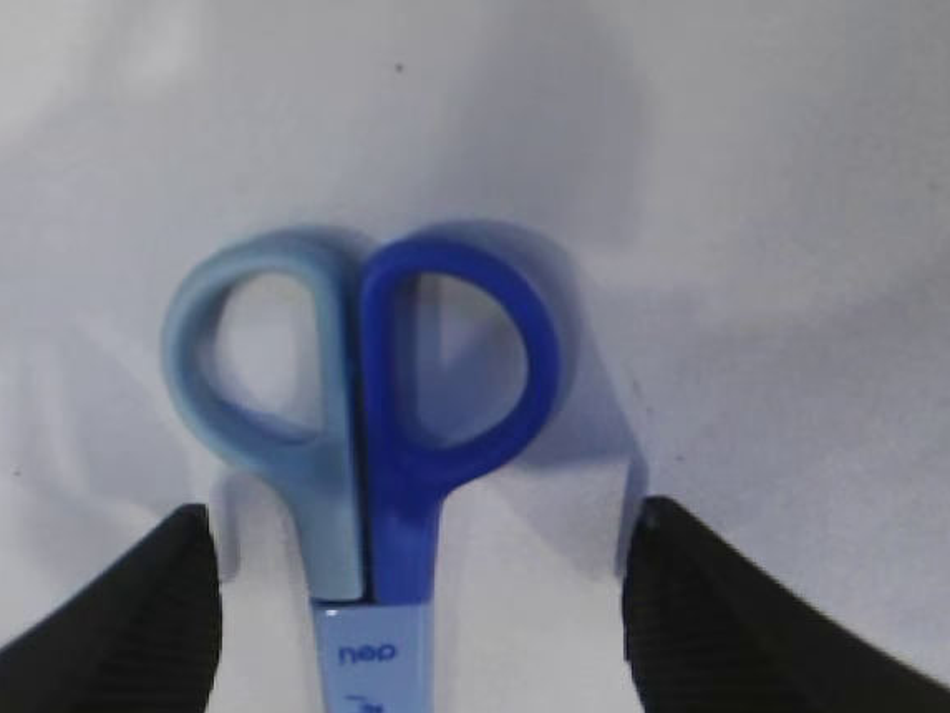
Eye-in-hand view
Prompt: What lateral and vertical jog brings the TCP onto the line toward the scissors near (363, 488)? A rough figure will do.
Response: left: 7 mm and up: 10 mm

